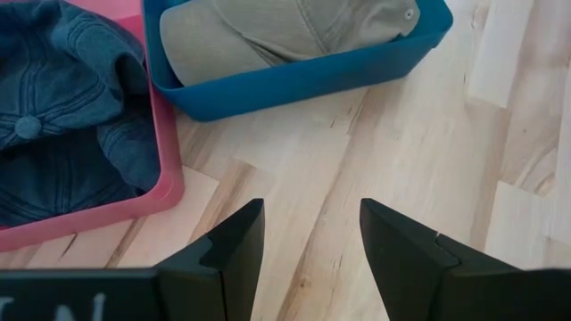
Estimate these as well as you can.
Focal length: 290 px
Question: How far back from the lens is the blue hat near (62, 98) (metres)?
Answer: 0.227 m

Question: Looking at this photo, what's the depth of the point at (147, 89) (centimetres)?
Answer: 23.3 cm

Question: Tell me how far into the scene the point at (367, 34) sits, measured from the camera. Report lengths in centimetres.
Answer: 24.9 cm

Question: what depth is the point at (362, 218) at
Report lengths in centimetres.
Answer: 10.1 cm

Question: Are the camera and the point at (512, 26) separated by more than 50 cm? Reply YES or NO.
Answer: NO

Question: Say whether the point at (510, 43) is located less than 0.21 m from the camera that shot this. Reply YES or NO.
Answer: NO

